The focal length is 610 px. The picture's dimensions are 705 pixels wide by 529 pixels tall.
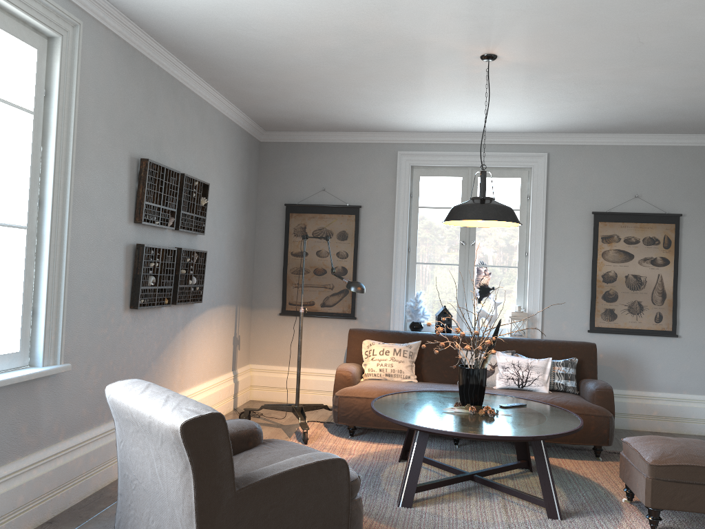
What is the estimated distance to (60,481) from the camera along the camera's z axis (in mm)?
3157

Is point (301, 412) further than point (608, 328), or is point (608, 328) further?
point (608, 328)

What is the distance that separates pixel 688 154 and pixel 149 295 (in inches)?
193

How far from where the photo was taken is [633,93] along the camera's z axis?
14.8 ft

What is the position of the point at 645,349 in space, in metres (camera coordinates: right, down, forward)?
(2.72, 0.83, 5.67)

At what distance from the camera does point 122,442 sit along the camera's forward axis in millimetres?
2611

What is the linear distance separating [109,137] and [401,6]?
1.82 meters

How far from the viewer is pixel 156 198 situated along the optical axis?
4.04 m

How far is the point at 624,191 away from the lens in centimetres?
575

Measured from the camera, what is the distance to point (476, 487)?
382 cm

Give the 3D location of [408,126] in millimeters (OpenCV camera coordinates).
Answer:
(531, -1268, 5773)

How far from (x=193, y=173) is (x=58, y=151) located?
1.66 m

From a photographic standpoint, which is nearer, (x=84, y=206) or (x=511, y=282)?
(x=84, y=206)

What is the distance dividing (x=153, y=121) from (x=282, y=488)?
271cm

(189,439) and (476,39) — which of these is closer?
(189,439)

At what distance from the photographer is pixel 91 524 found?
3.04 meters

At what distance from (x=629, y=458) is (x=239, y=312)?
3.65 metres

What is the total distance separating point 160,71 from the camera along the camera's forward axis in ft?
13.6

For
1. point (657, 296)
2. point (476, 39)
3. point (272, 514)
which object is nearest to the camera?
point (272, 514)

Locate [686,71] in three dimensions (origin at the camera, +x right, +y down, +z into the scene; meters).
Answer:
(2.20, -1.24, 4.02)

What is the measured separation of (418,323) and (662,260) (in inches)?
91.5

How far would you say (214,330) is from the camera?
5.29m

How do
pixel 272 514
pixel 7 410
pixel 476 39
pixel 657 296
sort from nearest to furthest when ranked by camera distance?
1. pixel 272 514
2. pixel 7 410
3. pixel 476 39
4. pixel 657 296
